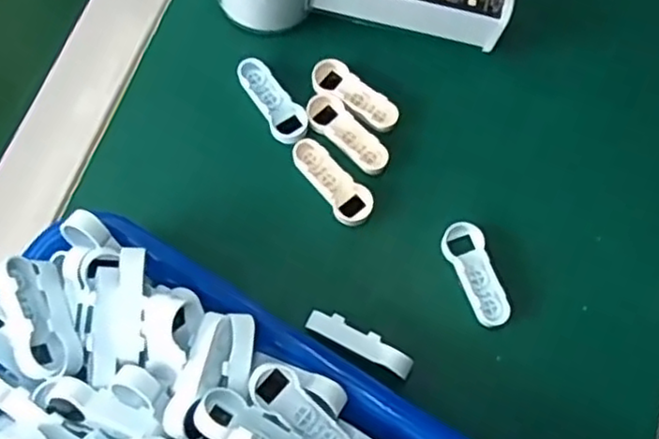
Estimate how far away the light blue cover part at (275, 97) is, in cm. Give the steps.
Endpoints: (247, 58), (299, 140)
Real span ≈ 5.0 cm
Apparent span = sqrt((299 - 247)^2 + (140 - 58)^2) = 97 px
Focal length ≈ 690 px
Depth = focal length * real span / apparent span = 690 * 5.0 / 97 = 35.6 cm
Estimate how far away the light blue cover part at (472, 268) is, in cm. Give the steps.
Endpoints: (452, 223), (503, 324)
Real span ≈ 5.3 cm
Apparent span = sqrt((503 - 452)^2 + (324 - 223)^2) = 113 px
Depth = focal length * real span / apparent span = 690 * 5.3 / 113 = 32.4 cm
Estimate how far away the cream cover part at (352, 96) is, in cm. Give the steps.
Endpoints: (313, 67), (398, 120)
Real span ≈ 5.1 cm
Apparent span = sqrt((398 - 313)^2 + (120 - 67)^2) = 100 px
Depth = focal length * real span / apparent span = 690 * 5.1 / 100 = 35.2 cm
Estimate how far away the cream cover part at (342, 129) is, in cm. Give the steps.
Endpoints: (308, 100), (386, 165)
Real span ≈ 5.1 cm
Apparent span = sqrt((386 - 308)^2 + (165 - 100)^2) = 102 px
Depth = focal length * real span / apparent span = 690 * 5.1 / 102 = 34.5 cm
